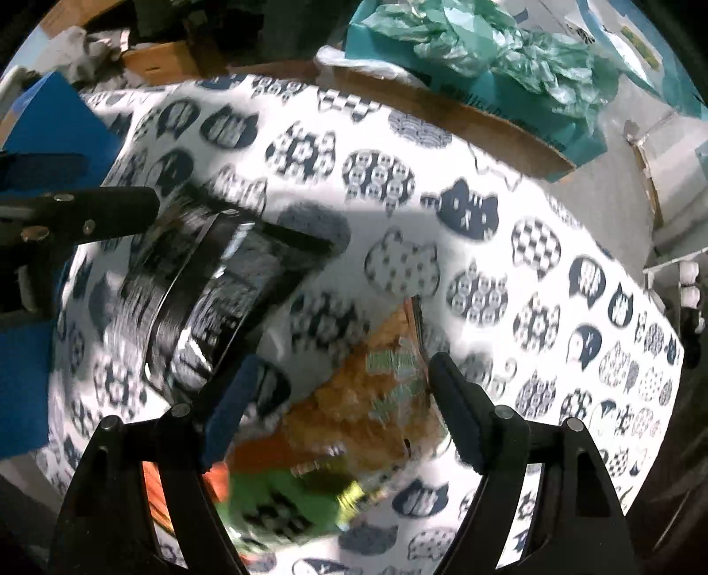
Give the 3D distance separating the orange bag located at [367, 408] and the black packet located at [208, 287].
(A) 8.0 centimetres
(B) 5.6 centimetres
Answer: A
Work out how far the black packet located at [208, 287] is from the camera's viewpoint.
(A) 10.1 centimetres
(B) 19.6 centimetres
(C) 5.2 centimetres
(D) 2.7 centimetres
Answer: A
Please tell me the depth of the orange bag located at [367, 408] as seen from the camera.
(A) 14.5 centimetres
(B) 4.6 centimetres
(C) 9.9 centimetres
(D) 6.8 centimetres
Answer: C
Which of the two, the spot at pixel [444, 366] or the spot at pixel [225, 189], is further from the camera?
(A) the spot at pixel [444, 366]
(B) the spot at pixel [225, 189]
Answer: B
